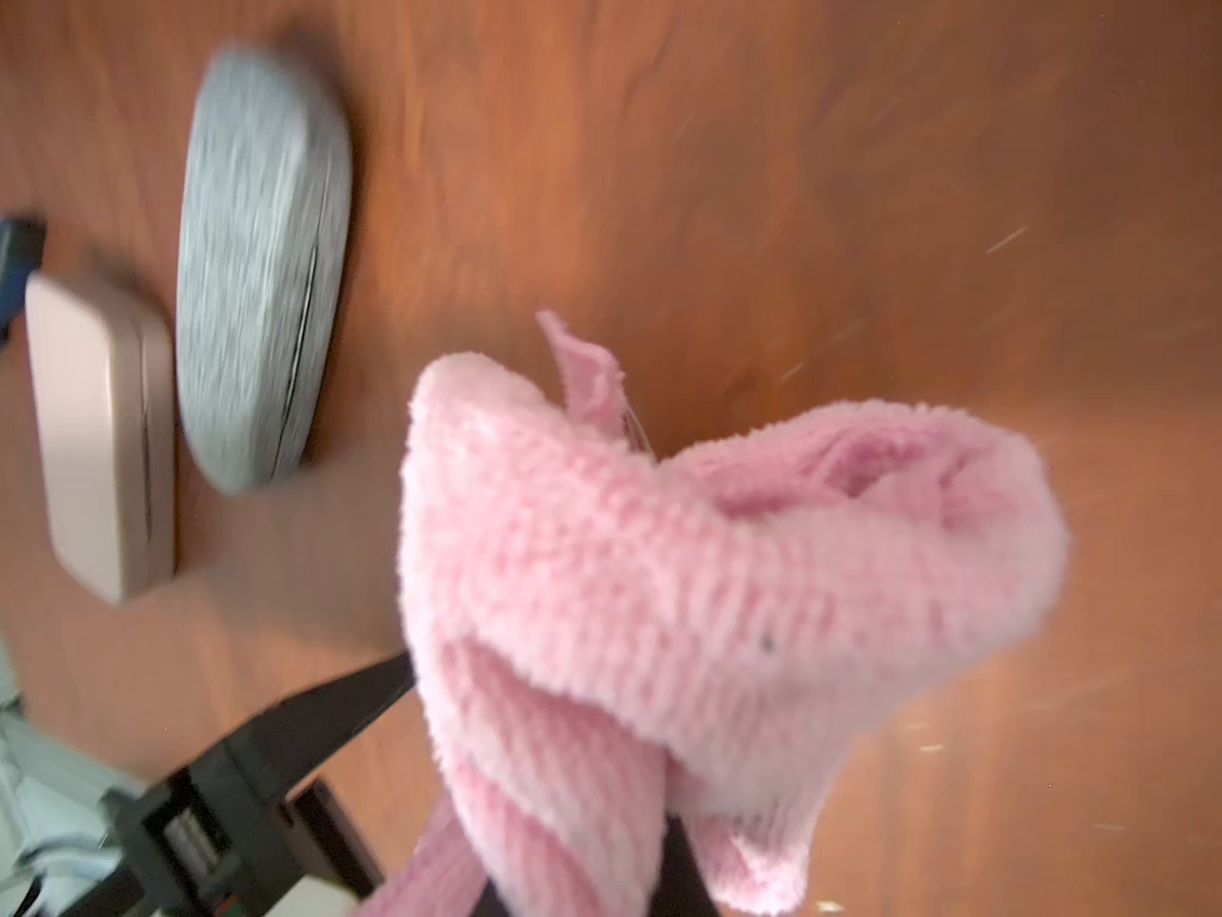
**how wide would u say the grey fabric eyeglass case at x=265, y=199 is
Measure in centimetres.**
5.9 cm

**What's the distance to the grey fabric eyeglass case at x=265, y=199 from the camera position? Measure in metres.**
0.171 m

